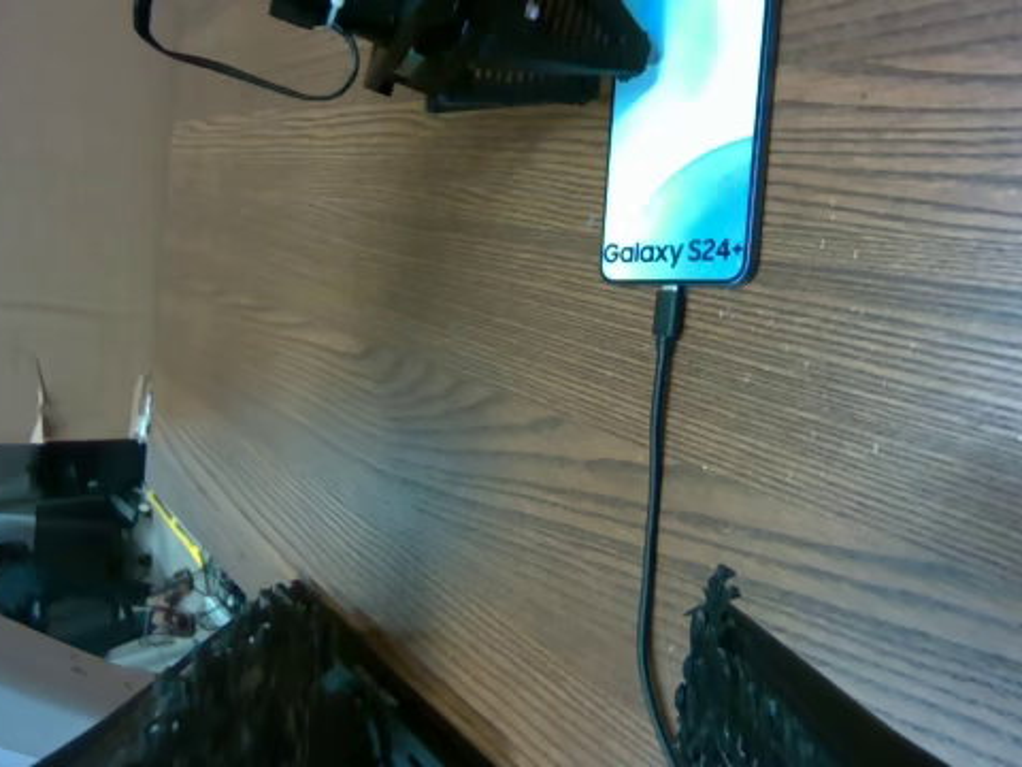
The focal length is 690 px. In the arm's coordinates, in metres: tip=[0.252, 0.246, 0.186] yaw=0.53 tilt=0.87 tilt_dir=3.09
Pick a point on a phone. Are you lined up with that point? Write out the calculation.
Phone: at (690, 107)
Spot straight below the gripper: (916, 489)
Offset right in the image ≈ -0.082 m
Offset up in the image ≈ 0.151 m
Image right, in the arm's axes = (cos(yaw), sin(yaw)) = (cos(0.53), sin(0.53)) = (0.863, 0.506)
Image up, in the arm's axes = (-sin(yaw), cos(yaw)) = (-0.506, 0.863)
Move = offset right × image right + offset up × image up = -0.082 × (0.863, 0.506) + 0.151 × (-0.506, 0.863) = (-0.147, 0.089) m
Target = tip + move = (0.252, 0.246) + (-0.147, 0.089) = (0.105, 0.335) m
Distance to move = √((-0.147)² + 0.089²) = 0.172 m
Lined up (within 0.02 m)? 0.172 ≥ 0.02, so no
